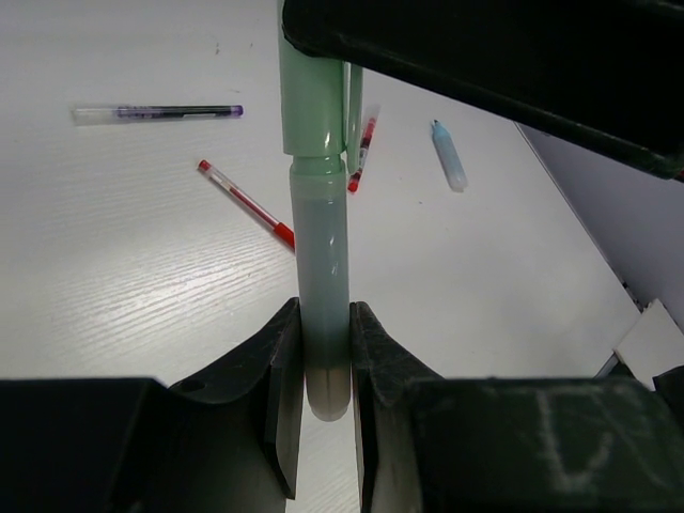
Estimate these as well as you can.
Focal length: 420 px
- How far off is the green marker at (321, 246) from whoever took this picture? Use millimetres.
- About 104 millimetres.
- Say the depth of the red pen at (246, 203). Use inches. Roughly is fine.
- About 14 inches.
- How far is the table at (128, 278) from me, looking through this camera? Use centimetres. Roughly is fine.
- About 29 centimetres.
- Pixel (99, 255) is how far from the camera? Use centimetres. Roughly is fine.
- About 29 centimetres.
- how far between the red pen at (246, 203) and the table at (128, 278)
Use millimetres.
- About 114 millimetres.
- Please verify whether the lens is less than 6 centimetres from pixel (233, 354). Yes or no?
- No.
